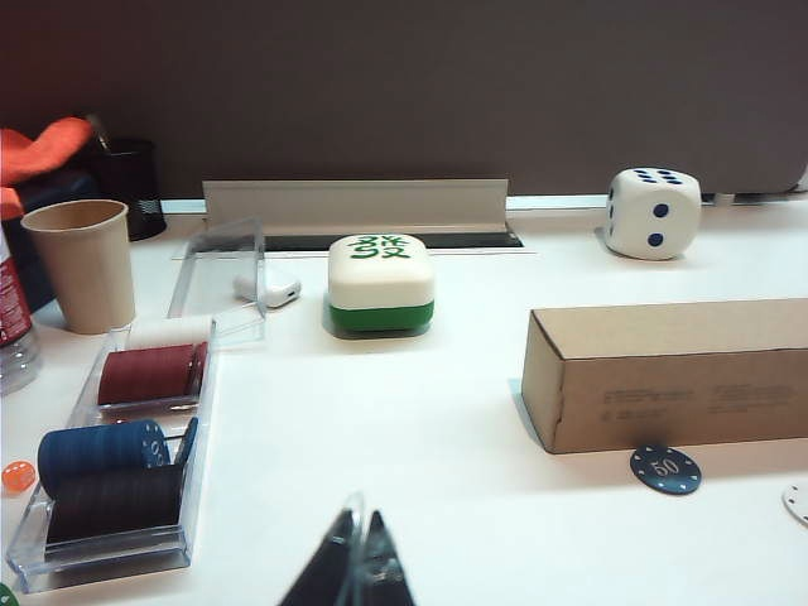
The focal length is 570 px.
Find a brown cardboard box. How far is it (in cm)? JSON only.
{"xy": [683, 373], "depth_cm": 33.0}
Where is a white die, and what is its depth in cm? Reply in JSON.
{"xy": [654, 202], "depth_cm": 59.2}
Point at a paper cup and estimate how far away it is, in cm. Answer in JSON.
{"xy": [80, 236], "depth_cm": 42.9}
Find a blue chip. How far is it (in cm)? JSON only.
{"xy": [663, 467], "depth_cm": 33.4}
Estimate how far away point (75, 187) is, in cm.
54.2
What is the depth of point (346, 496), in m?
0.314
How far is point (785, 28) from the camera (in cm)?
67.7
